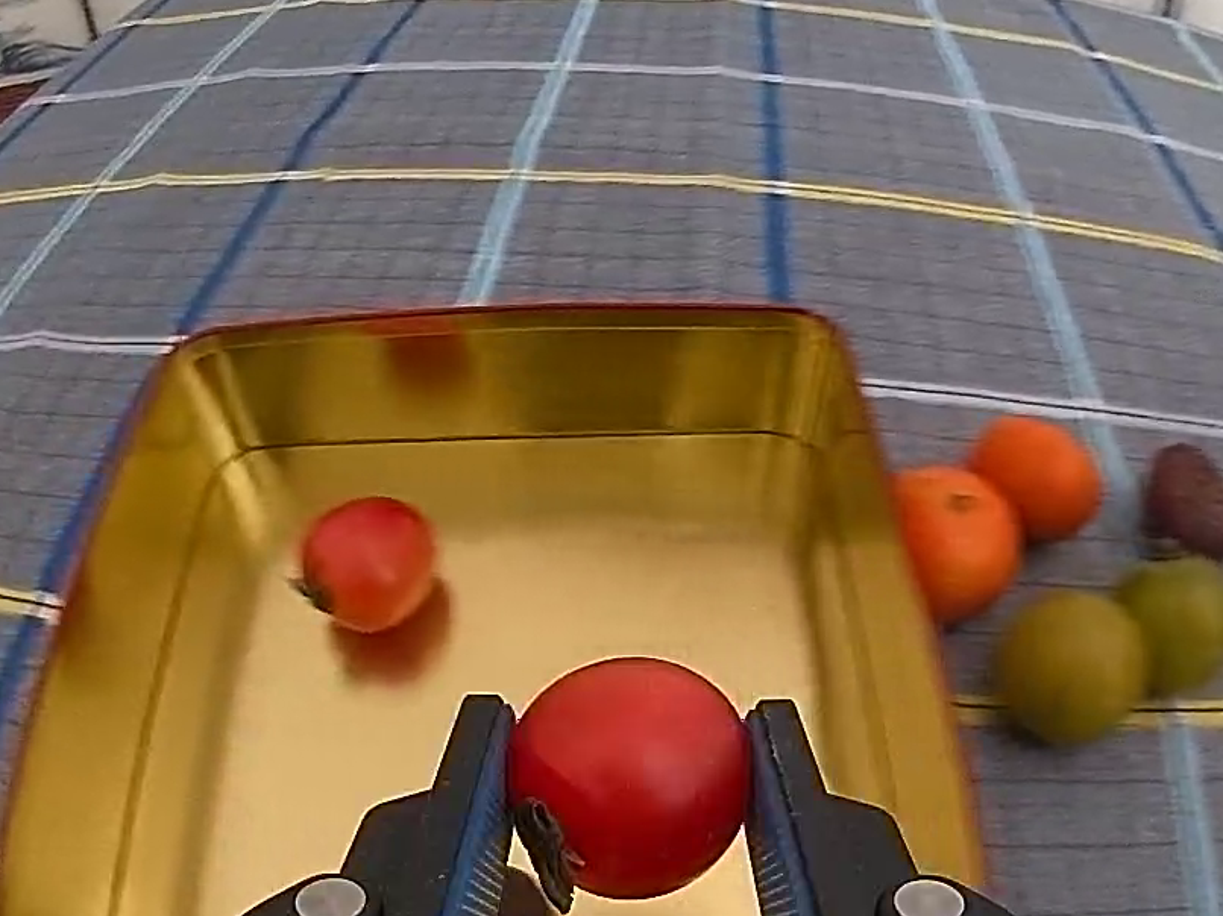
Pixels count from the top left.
[request] Distance of the red tomato near (x=631, y=751) from the lens?
[1] 35.2 cm
[2] 18.9 cm
[3] 10.1 cm
[reply] [3]
[request] How far should the jaws open to grab the red tomato near (x=631, y=751)?
[1] 4.8 cm
[2] 1.4 cm
[3] 2.6 cm
[reply] [3]
[request] What is the direct line distance between the red tomato near (x=631, y=751) and the dark brown fruit near (x=1188, y=504)?
[1] 32.2 cm
[2] 7.6 cm
[3] 19.9 cm
[4] 12.3 cm
[reply] [3]
